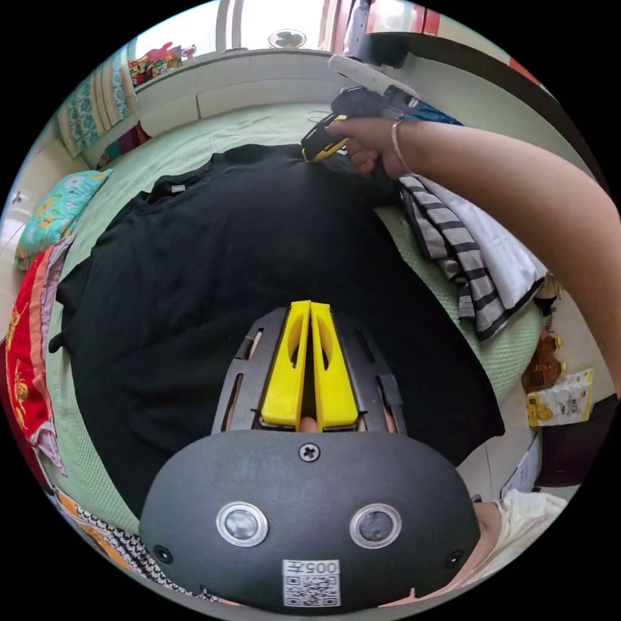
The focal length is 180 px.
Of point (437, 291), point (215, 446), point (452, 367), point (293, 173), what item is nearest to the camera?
point (215, 446)

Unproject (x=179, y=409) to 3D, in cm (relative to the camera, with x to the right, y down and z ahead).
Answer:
(-13.2, 9.4, 13.7)

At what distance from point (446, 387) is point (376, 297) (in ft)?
0.427

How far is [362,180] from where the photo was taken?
253 millimetres

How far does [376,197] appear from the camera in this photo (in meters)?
0.247

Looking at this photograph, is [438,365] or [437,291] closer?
[438,365]

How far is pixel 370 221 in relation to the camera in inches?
8.90

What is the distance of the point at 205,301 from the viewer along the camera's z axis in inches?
6.92

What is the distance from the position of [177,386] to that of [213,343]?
0.197 feet

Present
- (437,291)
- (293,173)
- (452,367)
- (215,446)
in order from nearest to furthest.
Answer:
1. (215,446)
2. (452,367)
3. (437,291)
4. (293,173)

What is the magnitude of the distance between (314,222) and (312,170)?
14.4 cm

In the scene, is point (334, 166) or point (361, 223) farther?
point (334, 166)

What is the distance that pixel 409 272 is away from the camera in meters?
0.200

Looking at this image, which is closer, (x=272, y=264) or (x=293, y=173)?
(x=272, y=264)

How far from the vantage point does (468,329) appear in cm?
18.3

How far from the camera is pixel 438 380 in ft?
0.531

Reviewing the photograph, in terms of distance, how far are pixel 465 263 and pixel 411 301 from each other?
100mm

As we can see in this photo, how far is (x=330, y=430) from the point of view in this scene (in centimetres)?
6.2

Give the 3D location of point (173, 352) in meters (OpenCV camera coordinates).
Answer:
(-0.144, 0.039, 0.153)

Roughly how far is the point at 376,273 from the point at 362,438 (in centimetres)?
18.1

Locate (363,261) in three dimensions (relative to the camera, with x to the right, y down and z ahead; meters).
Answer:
(0.059, -0.063, 0.202)

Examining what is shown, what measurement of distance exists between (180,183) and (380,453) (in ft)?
1.463

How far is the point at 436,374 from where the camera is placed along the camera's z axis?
6.46 inches
